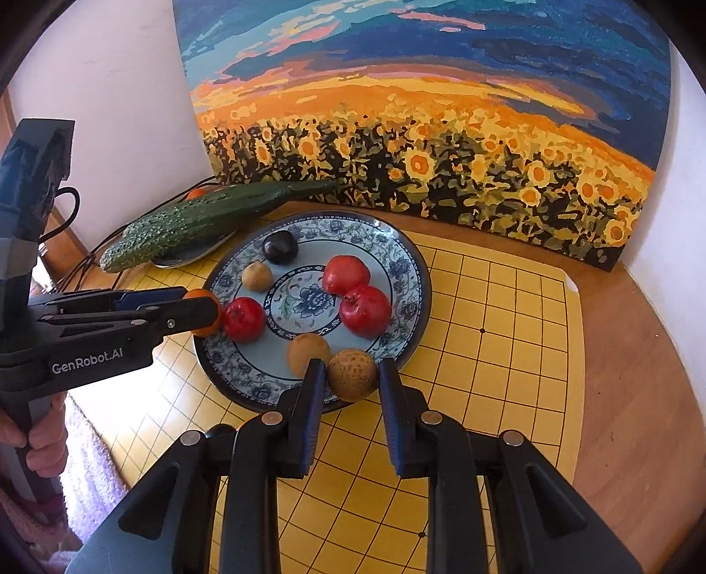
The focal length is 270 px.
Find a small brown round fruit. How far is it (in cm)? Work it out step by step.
Pixel: (351, 367)
Edge pixels: (352, 349), (352, 402)
Apparent size = 402 − 349 = 53 px
Actual size ≈ 2.4 cm
Distance from the camera = focal length × actual size / apparent size = 270 × 2.4 / 53 = 12.2 cm
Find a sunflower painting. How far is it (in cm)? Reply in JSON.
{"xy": [511, 118], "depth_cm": 14.4}
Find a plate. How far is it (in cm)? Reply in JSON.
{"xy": [251, 373], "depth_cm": 16.2}
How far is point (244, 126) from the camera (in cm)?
23.9
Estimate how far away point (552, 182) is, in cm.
16.2
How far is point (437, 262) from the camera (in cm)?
20.8
